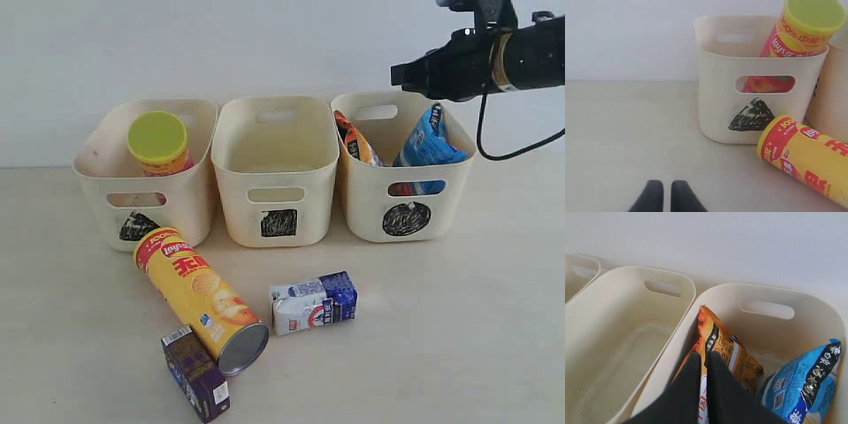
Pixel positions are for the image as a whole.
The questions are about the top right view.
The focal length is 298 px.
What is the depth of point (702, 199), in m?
0.376
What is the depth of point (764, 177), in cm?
40.9
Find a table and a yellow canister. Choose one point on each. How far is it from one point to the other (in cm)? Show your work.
Table: at (570, 152), depth ≈ 46.1 cm
Yellow canister: at (818, 170), depth ≈ 34.4 cm
Difference across the image ≈ 32.3 cm
Depth difference = 46.1 - 34.4 = 11.7 cm
Straight-line distance = sqrt(difference across the image^2 + depth difference^2) = sqrt(32.3^2 + 11.7^2) = 34.4 cm
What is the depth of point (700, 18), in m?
0.571
